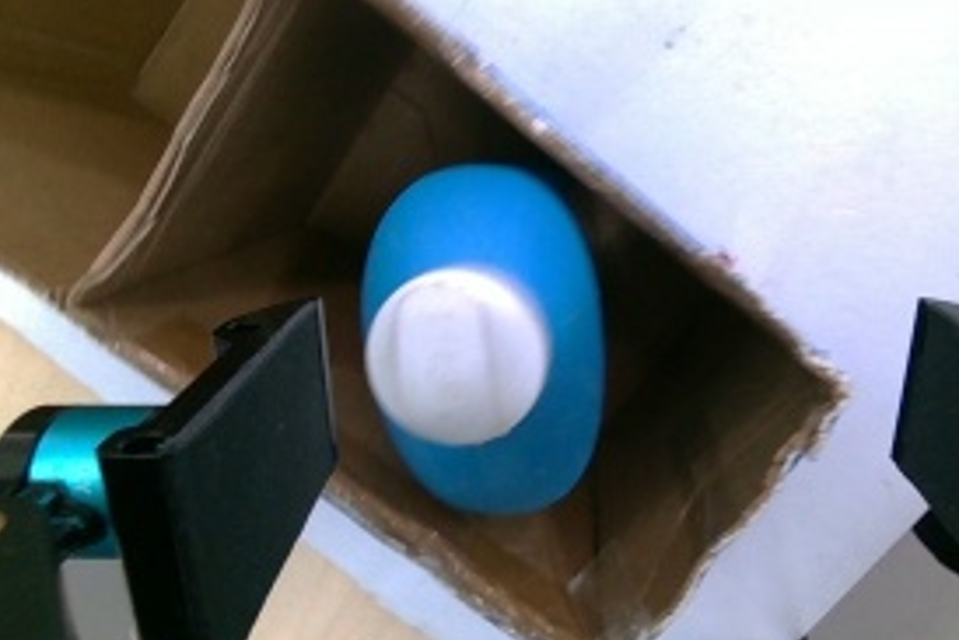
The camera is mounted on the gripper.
[request] Give me a length estimate for the blue bottle. (Unit: millimetres) Tell me briefly.
[reply] My estimate is 80 mm.
[request] What's the range from the camera to the blue bottle? (Unit: millimetres) Tell me briefly.
[reply] 133 mm.
